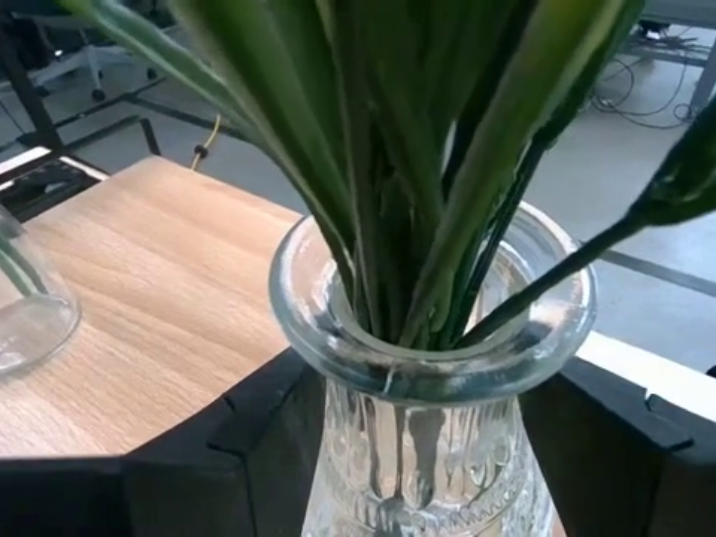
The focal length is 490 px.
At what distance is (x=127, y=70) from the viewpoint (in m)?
3.192

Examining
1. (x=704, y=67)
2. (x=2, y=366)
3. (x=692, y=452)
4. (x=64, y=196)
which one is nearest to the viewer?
(x=692, y=452)

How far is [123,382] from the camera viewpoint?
0.224 m

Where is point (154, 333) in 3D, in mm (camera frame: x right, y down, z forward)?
(-100, 32, 245)

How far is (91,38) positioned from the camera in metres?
3.164

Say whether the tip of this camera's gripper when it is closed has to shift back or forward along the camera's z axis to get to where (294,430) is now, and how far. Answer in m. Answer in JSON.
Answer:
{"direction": "back", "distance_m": 0.029}

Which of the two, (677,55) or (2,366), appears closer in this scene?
(2,366)

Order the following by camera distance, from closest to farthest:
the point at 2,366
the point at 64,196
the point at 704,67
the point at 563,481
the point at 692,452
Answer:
the point at 692,452 → the point at 563,481 → the point at 2,366 → the point at 64,196 → the point at 704,67

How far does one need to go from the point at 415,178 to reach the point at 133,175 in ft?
1.138

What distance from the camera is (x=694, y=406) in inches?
7.56

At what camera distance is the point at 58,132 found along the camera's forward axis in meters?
2.619

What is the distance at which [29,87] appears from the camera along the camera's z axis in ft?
7.414

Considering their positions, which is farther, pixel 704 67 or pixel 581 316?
pixel 704 67

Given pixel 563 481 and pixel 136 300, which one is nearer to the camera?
pixel 563 481

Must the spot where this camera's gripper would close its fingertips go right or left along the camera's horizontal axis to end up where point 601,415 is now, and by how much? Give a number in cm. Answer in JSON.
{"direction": "right", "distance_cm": 2.0}

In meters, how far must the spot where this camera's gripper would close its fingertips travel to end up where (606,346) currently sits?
0.150

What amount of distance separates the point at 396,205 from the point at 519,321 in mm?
29

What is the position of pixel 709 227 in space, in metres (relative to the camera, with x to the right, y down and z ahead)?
(1.373, -0.160, 1.806)

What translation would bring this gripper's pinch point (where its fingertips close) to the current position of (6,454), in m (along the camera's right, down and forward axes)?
(-0.158, 0.056, 0.093)

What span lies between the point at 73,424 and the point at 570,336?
212 millimetres

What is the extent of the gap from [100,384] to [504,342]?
0.208m

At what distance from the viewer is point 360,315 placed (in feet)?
0.254

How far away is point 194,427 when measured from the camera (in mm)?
66

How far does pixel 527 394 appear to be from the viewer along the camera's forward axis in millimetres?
95

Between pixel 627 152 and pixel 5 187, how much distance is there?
239.7 cm

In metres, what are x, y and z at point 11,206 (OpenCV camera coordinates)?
(-0.404, -0.072, 0.582)
